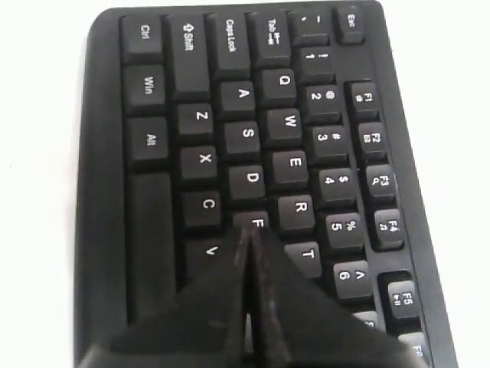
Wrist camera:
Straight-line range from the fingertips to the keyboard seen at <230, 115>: 7 cm.
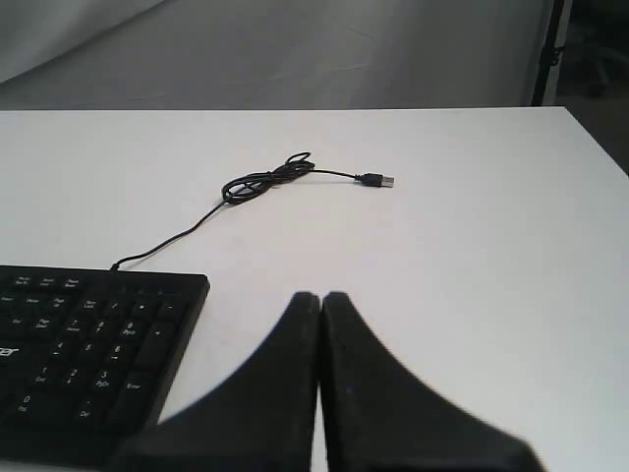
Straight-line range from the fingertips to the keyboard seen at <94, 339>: 23 cm.
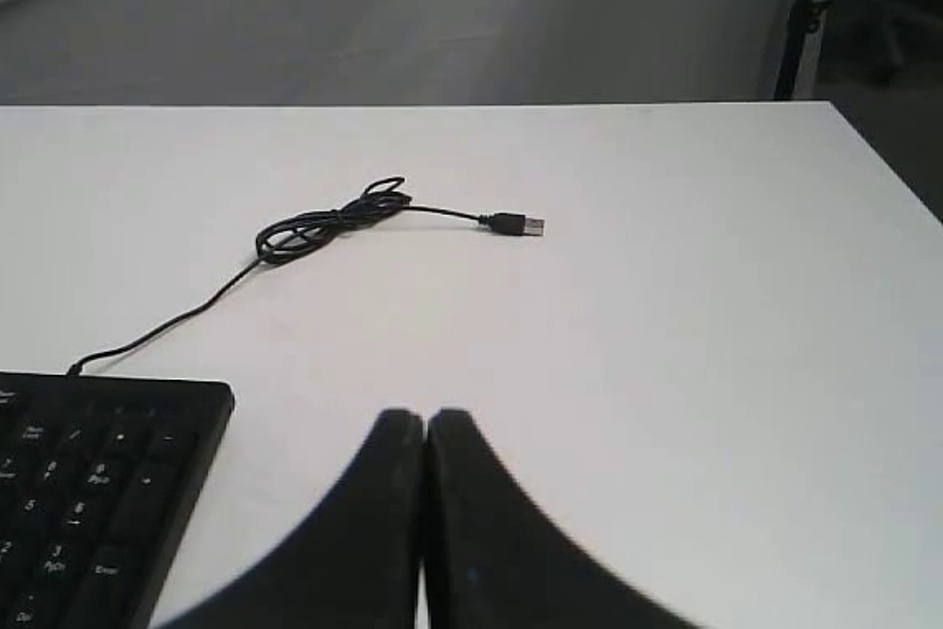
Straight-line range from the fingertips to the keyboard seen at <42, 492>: 23 cm.
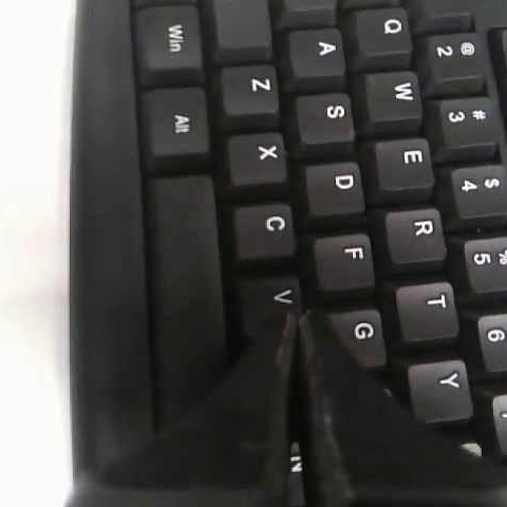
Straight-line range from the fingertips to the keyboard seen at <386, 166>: 6 cm.
